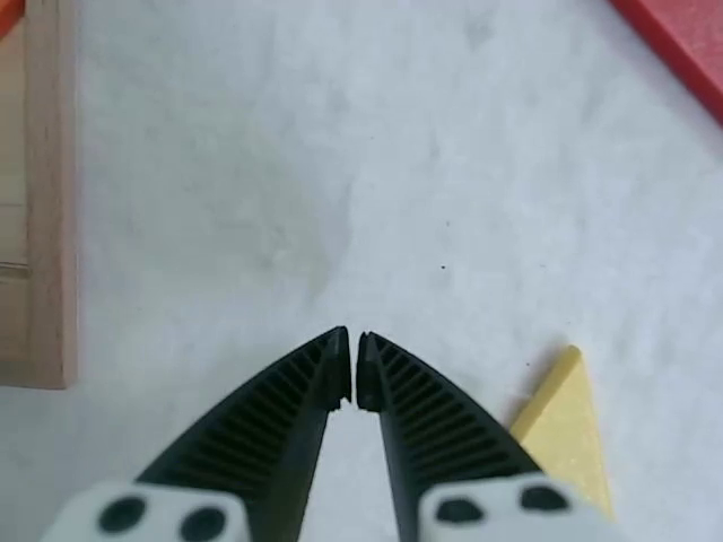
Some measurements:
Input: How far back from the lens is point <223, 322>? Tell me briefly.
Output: Looks like 164 millimetres.
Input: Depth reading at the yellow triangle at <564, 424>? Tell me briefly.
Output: Around 163 millimetres.
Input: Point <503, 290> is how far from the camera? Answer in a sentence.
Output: The camera is 161 millimetres from point <503, 290>.
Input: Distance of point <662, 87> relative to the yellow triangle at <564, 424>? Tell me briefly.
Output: Roughly 106 millimetres.
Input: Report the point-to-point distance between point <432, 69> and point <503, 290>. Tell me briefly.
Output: Approximately 71 millimetres.
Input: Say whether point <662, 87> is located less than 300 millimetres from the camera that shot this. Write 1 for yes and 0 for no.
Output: 1
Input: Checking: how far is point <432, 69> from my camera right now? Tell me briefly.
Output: Approximately 151 millimetres.
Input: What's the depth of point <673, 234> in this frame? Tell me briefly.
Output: Roughly 158 millimetres from the viewpoint.
